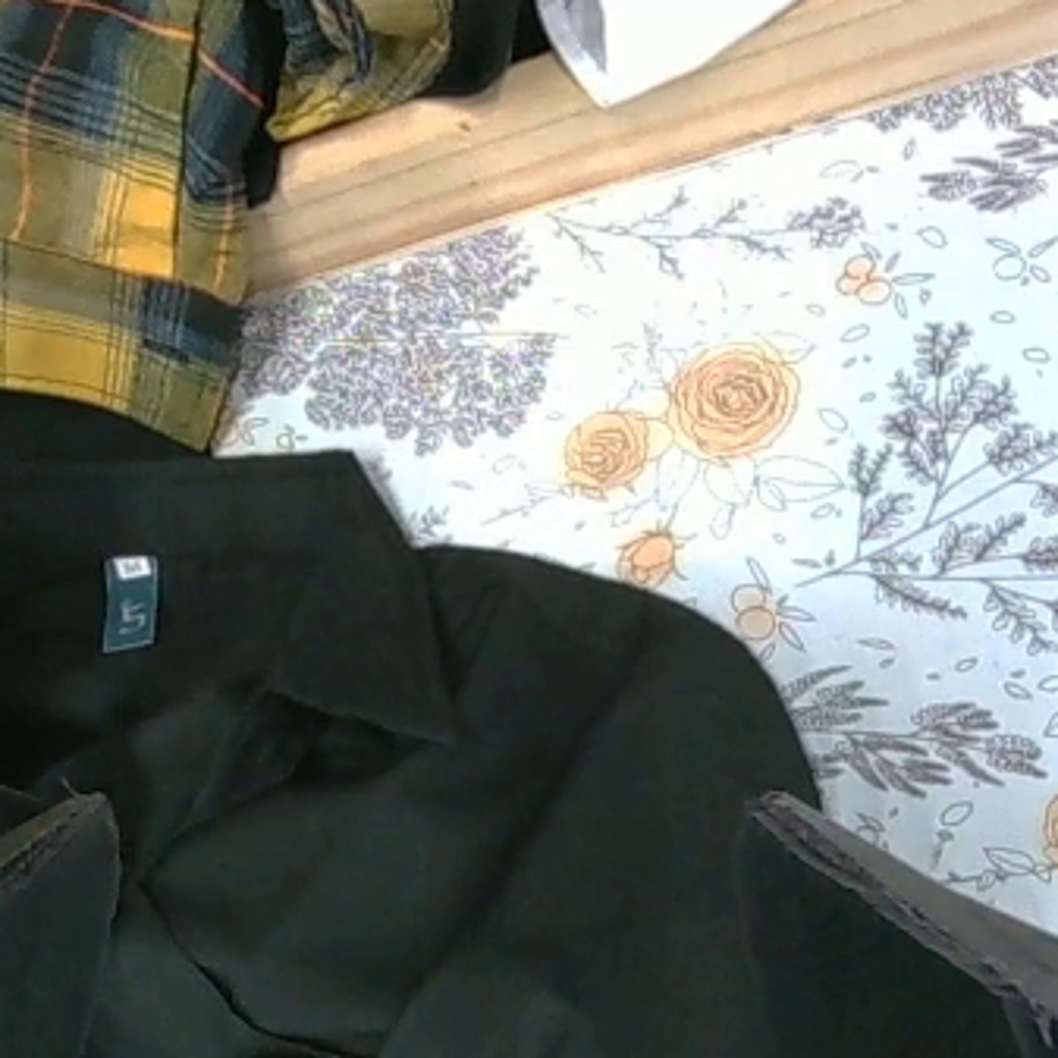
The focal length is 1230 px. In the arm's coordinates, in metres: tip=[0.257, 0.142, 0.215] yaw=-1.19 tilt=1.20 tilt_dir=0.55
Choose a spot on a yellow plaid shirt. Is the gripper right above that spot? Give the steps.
Yellow plaid shirt: at (67, 120)
Going straight down, the gripper lands at: (687, 931)
Error right in the picture ≈ -0.162 m
Error up in the picture ≈ 0.241 m
Picture right, in the arm's axes = (cos(yaw), sin(yaw)) = (cos(-1.19), sin(-1.19)) = (0.372, -0.928)
Picture up, in the arm's axes = (-sin(yaw), cos(yaw)) = (0.928, 0.372)
Move = error right · picture right + error up · picture up = -0.162 · (0.372, -0.928) + 0.241 · (0.928, 0.372) = (0.163, 0.240) m
Target = tip + move = (0.257, 0.142) + (0.163, 0.240) = (0.420, 0.382) m
Distance to move = √(0.163² + 0.240²) = 0.290 m
Lined up (within 0.02 m)? 0.290 ≥ 0.02, so no
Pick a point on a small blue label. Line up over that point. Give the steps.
Small blue label: at (130, 576)
Going straight down, the gripper lands at: (687, 931)
Error right in the picture ≈ -0.168 m
Error up in the picture ≈ 0.115 m
Picture right, in the arm's axes = (cos(yaw), sin(yaw)) = (cos(-1.19), sin(-1.19)) = (0.372, -0.928)
Picture up, in the arm's axes = (-sin(yaw), cos(yaw)) = (0.928, 0.372)
Move = error right · picture right + error up · picture up = -0.168 · (0.372, -0.928) + 0.115 · (0.928, 0.372) = (0.044, 0.199) m
Target = tip + move = (0.257, 0.142) + (0.044, 0.199) = (0.301, 0.341) m
Distance to move = √(0.044² + 0.199²) = 0.204 m
Lined up before moving (within 0.02 m)? 0.204 ≥ 0.02, so no
